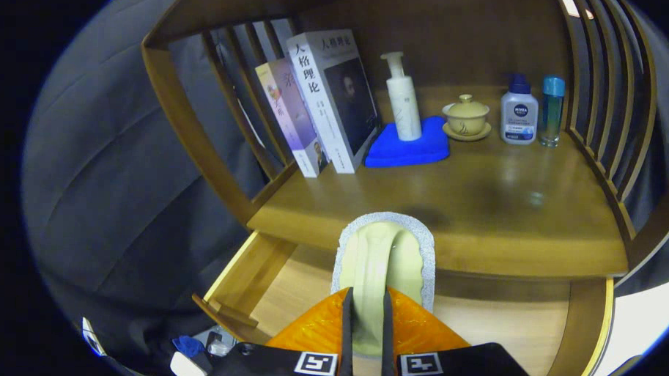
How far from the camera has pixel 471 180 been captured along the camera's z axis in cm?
27.6

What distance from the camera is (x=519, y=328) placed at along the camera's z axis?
0.564 ft

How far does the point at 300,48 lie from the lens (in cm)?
26.6

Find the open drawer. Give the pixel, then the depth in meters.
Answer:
[485,332], 0.193 meters

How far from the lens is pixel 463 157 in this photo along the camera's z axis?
322mm

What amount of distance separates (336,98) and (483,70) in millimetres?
269

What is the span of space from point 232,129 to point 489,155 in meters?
0.826

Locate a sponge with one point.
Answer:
(384,266)

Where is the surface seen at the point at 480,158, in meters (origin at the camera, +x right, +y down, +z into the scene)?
(0.213, -0.052, 0.306)

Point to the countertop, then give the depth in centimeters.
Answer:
[485,215], 22.3 centimeters

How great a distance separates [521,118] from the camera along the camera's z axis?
10.48 inches

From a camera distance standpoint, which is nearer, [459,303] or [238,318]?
[459,303]

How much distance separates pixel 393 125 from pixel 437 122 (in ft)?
0.288

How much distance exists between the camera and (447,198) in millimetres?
266

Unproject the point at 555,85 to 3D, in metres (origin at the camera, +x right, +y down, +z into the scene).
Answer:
(0.299, -0.175, 0.196)

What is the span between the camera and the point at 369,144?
0.410 m

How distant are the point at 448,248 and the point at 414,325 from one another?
0.469ft

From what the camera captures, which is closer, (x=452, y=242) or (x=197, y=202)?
(x=452, y=242)

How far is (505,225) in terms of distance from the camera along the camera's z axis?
20.0 centimetres

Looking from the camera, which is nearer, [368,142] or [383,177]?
[383,177]
